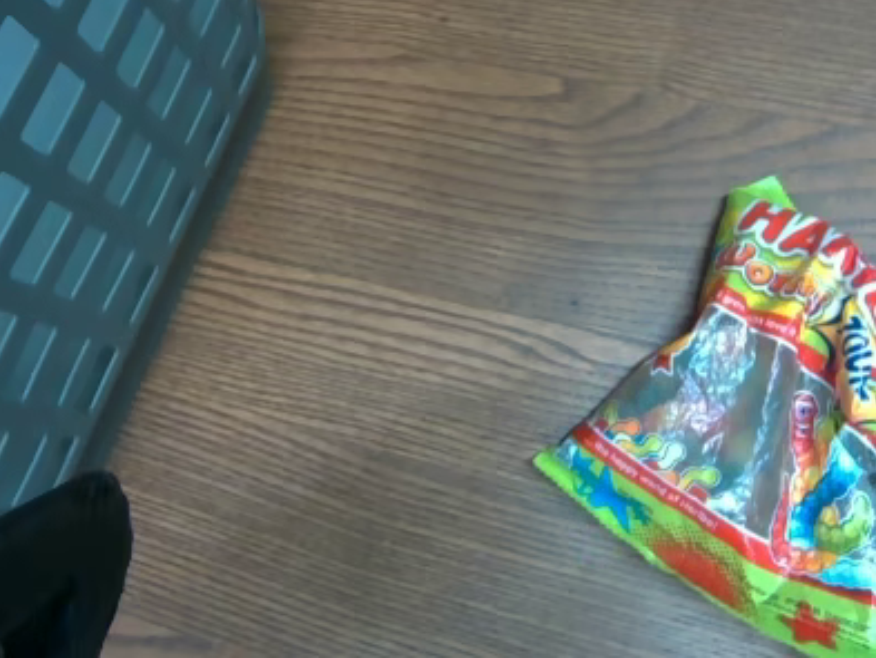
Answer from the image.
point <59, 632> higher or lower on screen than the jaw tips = lower
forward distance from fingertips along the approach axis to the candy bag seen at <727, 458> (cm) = 13.7
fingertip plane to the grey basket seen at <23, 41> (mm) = 133
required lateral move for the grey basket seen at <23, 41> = left
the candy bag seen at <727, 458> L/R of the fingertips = right
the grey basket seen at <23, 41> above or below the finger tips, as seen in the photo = above
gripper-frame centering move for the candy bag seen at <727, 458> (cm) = 8.4 right, 11.1 down
